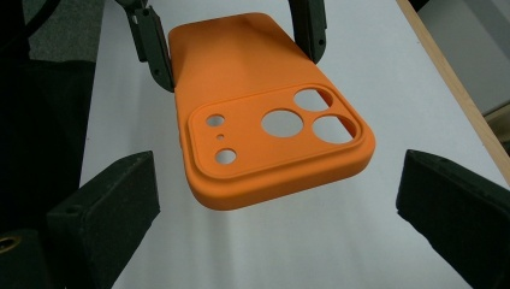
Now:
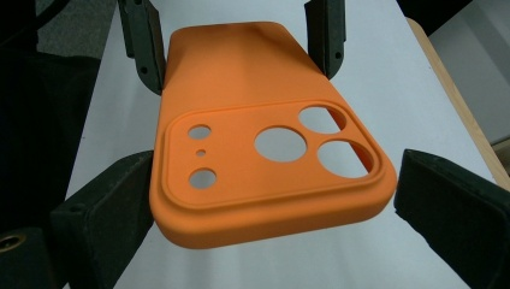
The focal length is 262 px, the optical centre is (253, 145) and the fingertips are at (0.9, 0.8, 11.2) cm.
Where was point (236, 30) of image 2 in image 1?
[228, 25]
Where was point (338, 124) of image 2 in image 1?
[327, 102]
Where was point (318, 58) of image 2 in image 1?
[304, 45]
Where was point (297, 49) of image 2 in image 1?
[285, 39]
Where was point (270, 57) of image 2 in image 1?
[262, 48]
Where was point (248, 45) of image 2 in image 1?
[242, 38]
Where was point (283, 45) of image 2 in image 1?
[272, 35]
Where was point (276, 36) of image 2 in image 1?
[264, 28]
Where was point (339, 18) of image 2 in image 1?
[320, 10]
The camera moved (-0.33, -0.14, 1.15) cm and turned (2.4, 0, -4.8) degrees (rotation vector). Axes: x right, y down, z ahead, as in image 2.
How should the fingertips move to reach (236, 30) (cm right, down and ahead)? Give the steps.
Match in image 1: (228, 25)
Lens distortion: small
Corrected for the turn = (228, 25) rotated by (-2.4, 0, 4.8) degrees = (238, 36)
Parallax in y = 36 - 30 = 6 px, too small to triangulate
Depth ≈ 16.2 cm
Right of the camera = (x - centre x) * depth / focal length = (236 - 253) * 16.2 / 262 = -1.1 cm
Down from the camera = (y - centre y) * depth / focal length = (30 - 145) * 16.2 / 262 = -7.1 cm
From the fingertips = (right, down, depth) - fingertips = (-1.1, -7.1, 16.2) - (0.9, 0.8, 11.2) = (-2.0, -7.9, 5.0) cm
Is that point where the fingertips would close? no
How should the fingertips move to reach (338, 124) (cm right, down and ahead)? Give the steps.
Match in image 1: (327, 102)
Lens distortion: small
Corrected for the turn = (327, 102) rotated by (-2.4, 0, 4.8) degrees = (329, 119)
Parallax in x = 329 - 338 = -9 px, too small to triangulate
Depth ≈ 8.8 cm
Right of the camera = (x - centre x) * depth / focal length = (338 - 253) * 8.8 / 262 = 2.9 cm
Down from the camera = (y - centre y) * depth / focal length = (124 - 145) * 8.8 / 262 = -0.7 cm
From the fingertips = (right, down, depth) - fingertips = (2.9, -0.7, 8.8) - (0.9, 0.8, 11.2) = (2.0, -1.5, -2.4) cm
Is that point where the fingertips would close? no
